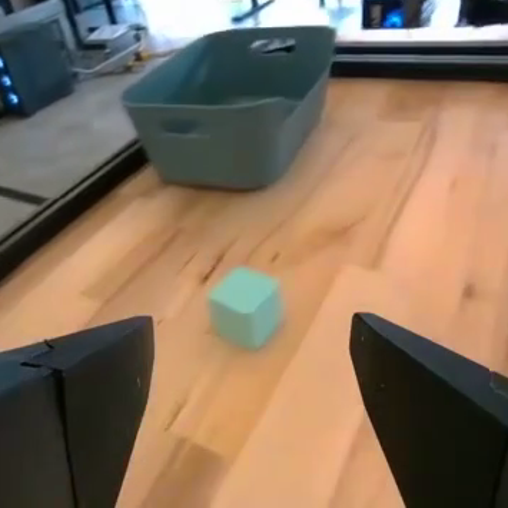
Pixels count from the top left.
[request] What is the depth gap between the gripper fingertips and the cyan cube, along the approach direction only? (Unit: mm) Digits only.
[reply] 124
